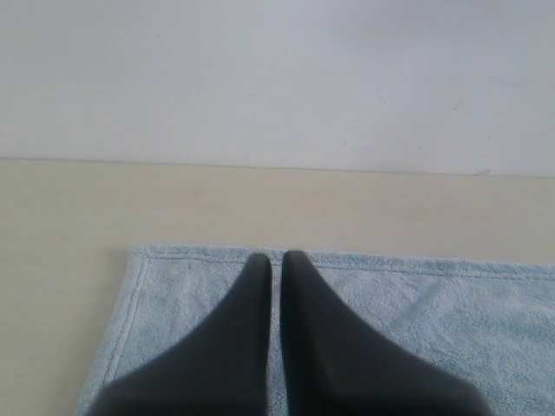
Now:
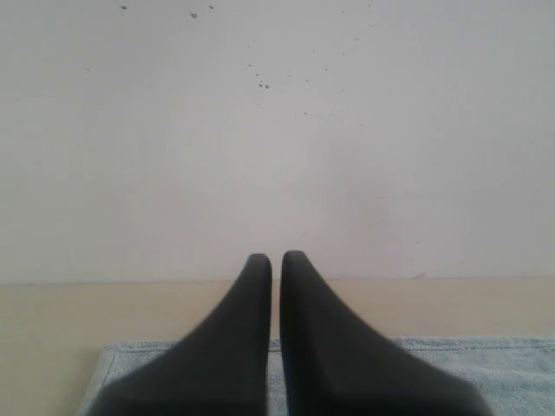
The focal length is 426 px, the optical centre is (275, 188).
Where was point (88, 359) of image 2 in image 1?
[117, 264]
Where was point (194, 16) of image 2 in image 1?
out of view
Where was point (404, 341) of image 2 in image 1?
[457, 266]
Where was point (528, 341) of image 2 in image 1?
out of view
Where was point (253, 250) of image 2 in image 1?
[293, 139]
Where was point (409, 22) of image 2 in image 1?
out of view
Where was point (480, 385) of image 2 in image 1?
[540, 329]
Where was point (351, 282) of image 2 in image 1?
[402, 177]
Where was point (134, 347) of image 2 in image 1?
[164, 252]
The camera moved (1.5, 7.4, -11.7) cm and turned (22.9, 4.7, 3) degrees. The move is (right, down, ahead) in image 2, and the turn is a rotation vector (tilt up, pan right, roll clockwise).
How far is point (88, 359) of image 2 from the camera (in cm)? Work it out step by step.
In image 1: (117, 264)
Lens distortion: small
Without the rotation = (117, 264) rotated by (-22.9, -4.7, -3) degrees = (52, 484)
Disparity in y = 484 - 359 = 125 px
Pixels from centre = 484 - 188 = 296 px
Depth = (focal length · move down - pixels from centre · move ahead) / disparity = (426 · 7.4 - 296 · (-11.7)) / 125 = (3152.4 - (-3463.2)) / 125 = 6615.6 / 125 = 52.9 cm
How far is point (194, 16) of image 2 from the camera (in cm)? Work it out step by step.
In image 1: out of view, so can't triangulate
Depth ≈ 60.6 cm
